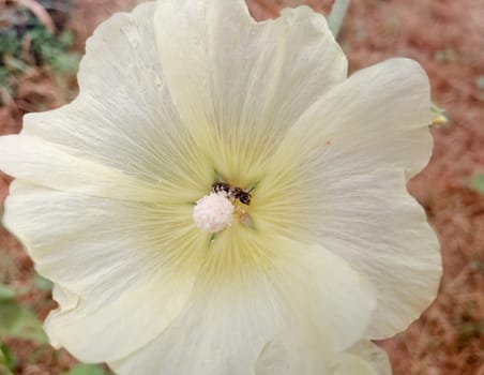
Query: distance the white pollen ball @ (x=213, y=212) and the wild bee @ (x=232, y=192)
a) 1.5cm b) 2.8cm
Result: a) 1.5cm
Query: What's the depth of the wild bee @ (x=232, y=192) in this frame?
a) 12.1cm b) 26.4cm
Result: b) 26.4cm
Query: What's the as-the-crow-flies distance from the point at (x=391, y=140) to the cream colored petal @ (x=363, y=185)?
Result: 1.1cm.
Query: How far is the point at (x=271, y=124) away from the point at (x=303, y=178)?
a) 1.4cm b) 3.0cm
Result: a) 1.4cm
